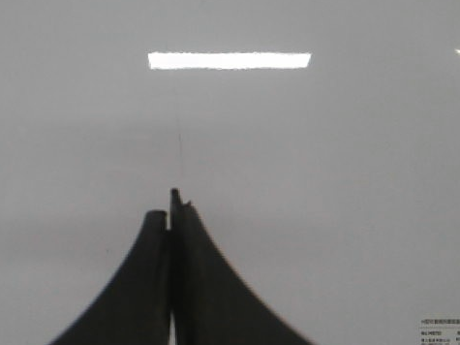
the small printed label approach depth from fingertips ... 14.5 cm
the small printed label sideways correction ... right: 17.8 cm
